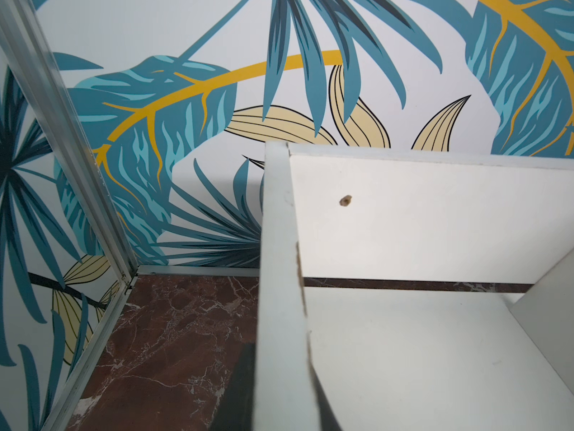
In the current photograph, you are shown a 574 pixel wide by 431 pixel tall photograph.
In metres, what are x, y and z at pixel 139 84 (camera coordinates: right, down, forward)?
(-0.201, -0.167, 0.315)

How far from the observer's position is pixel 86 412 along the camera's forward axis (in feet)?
1.01

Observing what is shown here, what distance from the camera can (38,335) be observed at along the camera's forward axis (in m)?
0.31

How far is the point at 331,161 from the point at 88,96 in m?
0.38

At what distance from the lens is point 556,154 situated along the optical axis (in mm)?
431

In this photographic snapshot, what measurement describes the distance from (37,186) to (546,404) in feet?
1.75

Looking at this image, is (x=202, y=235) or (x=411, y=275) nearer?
(x=411, y=275)

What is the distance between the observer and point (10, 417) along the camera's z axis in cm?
27.9

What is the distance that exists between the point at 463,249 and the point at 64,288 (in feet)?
1.66

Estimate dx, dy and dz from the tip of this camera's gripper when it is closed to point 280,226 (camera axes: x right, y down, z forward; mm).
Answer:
(4, -47, -21)

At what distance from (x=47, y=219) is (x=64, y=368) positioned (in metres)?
0.23

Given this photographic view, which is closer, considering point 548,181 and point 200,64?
point 548,181

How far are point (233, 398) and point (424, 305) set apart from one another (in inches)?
6.82

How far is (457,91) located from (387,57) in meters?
0.12

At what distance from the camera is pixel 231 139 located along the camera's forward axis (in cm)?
36.9

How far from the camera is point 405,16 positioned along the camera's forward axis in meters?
0.30

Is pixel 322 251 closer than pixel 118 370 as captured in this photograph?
Yes

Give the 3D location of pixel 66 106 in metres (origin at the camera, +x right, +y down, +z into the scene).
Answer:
(-0.303, -0.140, 0.310)

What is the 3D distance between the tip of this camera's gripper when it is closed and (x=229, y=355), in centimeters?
34.0

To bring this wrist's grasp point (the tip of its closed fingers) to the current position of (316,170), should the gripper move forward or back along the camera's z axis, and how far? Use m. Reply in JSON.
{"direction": "forward", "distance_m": 0.020}

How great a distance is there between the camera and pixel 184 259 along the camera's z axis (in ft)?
1.68

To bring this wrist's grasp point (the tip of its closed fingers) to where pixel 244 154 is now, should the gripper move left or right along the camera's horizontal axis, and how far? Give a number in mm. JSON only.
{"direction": "left", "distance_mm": 64}

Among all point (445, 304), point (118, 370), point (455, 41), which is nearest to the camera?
point (445, 304)

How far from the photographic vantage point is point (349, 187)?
122 mm

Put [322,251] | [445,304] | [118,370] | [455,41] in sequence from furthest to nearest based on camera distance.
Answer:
[118,370]
[455,41]
[445,304]
[322,251]

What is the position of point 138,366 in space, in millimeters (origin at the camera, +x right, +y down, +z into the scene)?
(-227, 215, 354)

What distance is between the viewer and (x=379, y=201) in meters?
0.13
